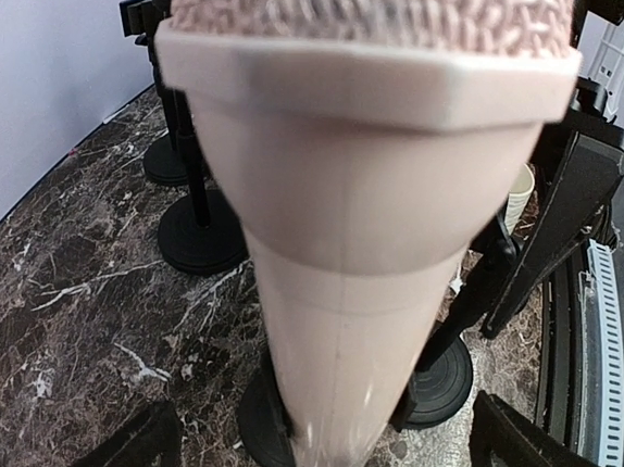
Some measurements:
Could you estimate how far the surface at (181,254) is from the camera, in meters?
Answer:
The depth is 0.379 m.
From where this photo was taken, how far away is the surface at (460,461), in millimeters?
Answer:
Its depth is about 268 mm.
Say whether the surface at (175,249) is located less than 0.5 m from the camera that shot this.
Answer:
Yes.
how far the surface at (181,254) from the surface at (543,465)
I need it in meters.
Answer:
~0.374 m
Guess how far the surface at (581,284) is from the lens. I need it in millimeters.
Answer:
Looks like 385 mm.
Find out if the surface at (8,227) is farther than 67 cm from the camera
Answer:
No.
